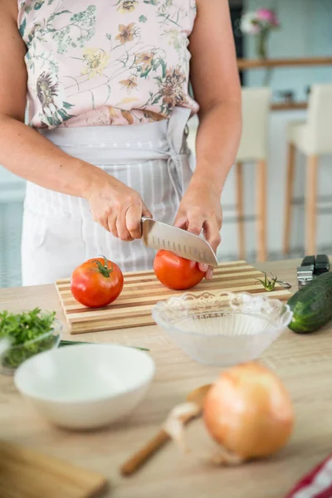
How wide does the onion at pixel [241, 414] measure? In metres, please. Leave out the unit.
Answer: 0.09
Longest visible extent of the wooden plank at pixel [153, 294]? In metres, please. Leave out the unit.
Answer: 0.34
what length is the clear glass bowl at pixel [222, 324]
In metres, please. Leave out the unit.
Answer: 0.17
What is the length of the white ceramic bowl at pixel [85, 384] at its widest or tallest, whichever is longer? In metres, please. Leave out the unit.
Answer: 0.15
